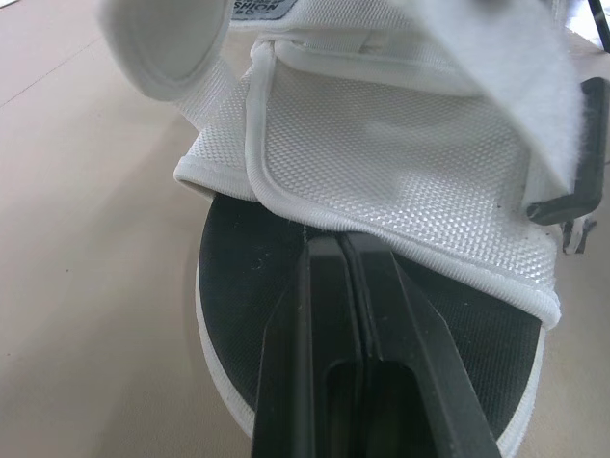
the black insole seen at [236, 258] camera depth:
10.4 cm
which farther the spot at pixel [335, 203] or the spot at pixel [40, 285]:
the spot at pixel [40, 285]
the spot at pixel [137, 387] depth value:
9.8 cm
